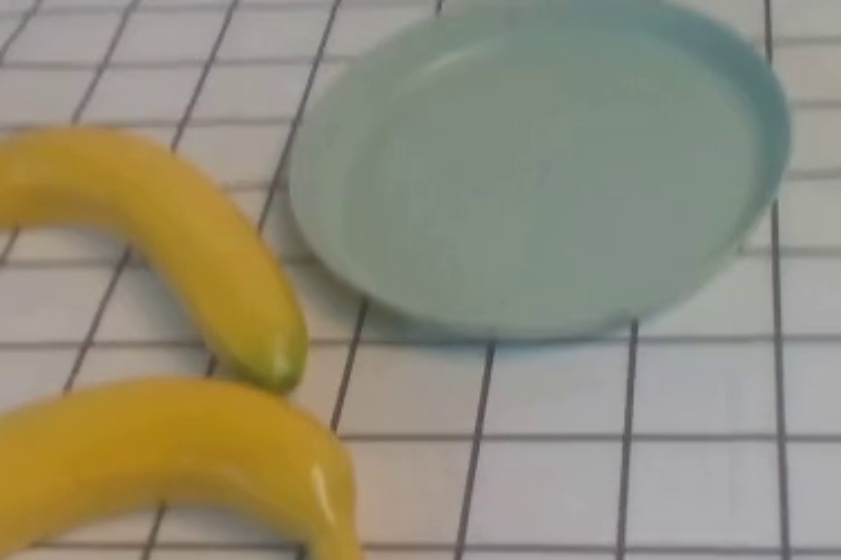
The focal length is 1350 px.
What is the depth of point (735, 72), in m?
0.508
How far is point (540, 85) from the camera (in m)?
0.526
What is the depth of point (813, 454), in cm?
40.1
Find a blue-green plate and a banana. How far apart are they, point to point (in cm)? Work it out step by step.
Blue-green plate: at (540, 166), depth: about 49.4 cm
Banana: at (94, 177), depth: about 47.9 cm
Offset in the image plane: about 15.6 cm
Depth offset = 49.4 - 47.9 = 1.5 cm
Distance = sqrt(offset in the image plane^2 + depth offset^2) = sqrt(15.6^2 + 1.5^2) = 15.7 cm
